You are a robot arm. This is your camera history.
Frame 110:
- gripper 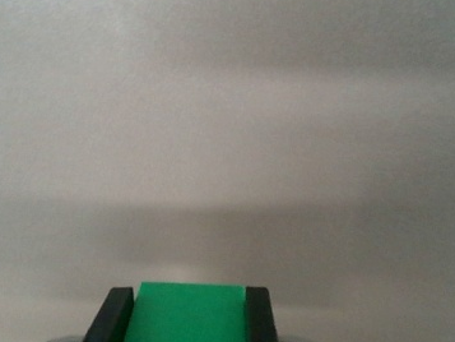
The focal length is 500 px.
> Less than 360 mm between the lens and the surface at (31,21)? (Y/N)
Y
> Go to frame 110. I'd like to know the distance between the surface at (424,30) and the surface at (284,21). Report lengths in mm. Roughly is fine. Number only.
53
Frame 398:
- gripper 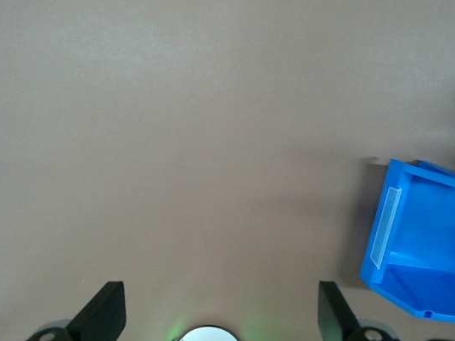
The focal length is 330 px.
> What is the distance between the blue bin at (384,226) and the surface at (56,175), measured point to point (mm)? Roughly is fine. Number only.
651
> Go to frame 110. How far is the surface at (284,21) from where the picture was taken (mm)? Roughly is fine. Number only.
187
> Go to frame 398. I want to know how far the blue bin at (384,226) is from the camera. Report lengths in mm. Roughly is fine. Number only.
597
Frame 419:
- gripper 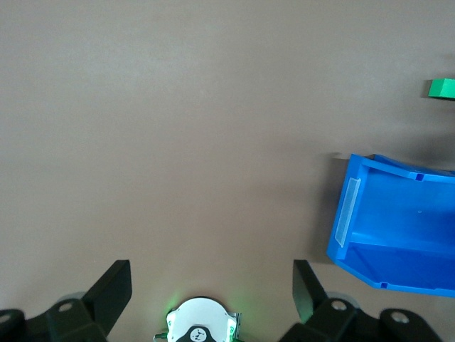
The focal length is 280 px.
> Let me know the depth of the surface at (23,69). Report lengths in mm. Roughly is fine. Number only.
597
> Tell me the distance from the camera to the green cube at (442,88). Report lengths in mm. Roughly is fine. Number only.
555
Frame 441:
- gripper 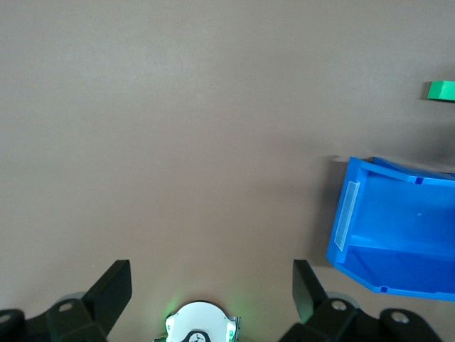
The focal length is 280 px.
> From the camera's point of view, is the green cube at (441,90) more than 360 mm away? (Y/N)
Y
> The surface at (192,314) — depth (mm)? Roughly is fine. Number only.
720
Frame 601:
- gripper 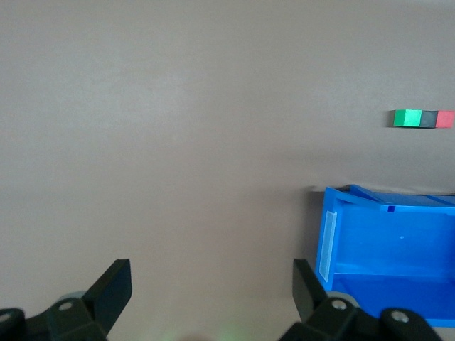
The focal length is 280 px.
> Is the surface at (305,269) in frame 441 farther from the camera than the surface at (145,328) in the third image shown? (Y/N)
N
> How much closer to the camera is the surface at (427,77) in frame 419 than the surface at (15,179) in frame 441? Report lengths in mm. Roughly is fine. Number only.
86
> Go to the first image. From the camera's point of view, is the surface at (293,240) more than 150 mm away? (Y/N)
Y
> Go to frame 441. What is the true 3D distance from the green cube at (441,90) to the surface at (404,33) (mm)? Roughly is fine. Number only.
136
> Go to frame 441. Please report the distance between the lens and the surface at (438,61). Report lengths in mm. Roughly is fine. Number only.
559
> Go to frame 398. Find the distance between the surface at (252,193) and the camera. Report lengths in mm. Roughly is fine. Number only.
654
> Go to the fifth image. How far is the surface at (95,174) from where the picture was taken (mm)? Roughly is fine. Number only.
627
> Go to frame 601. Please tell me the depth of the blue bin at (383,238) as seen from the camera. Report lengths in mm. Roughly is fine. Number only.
658
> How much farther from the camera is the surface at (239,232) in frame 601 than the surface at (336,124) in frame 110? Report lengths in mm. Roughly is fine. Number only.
451
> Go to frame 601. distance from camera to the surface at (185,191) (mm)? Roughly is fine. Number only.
633
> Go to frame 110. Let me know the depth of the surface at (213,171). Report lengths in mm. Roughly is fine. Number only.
211
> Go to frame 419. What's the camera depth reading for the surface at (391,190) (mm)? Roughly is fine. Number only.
646
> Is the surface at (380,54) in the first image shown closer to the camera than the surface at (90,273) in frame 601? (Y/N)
Y
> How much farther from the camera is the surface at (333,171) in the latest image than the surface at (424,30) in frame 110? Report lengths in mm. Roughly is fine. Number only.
438
